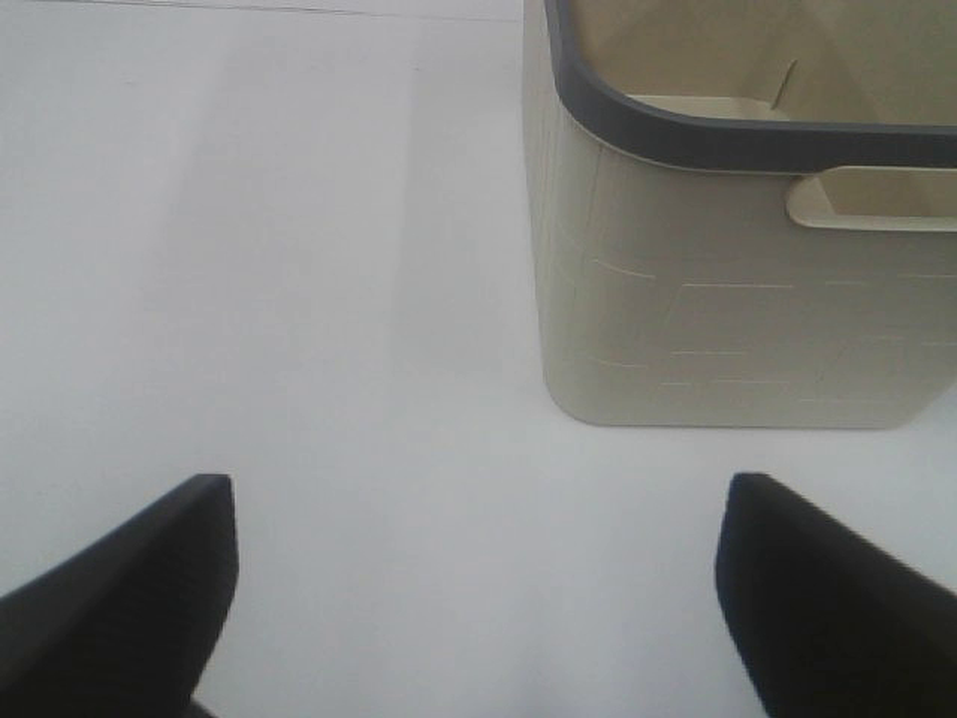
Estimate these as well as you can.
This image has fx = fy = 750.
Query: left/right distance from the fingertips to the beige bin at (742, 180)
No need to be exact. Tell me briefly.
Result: Close to 4in to the right.
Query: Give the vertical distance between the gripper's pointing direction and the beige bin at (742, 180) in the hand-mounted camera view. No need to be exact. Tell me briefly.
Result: Looks like 1in up.
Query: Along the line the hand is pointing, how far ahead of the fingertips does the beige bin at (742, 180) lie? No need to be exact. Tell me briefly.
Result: Approx. 6in.
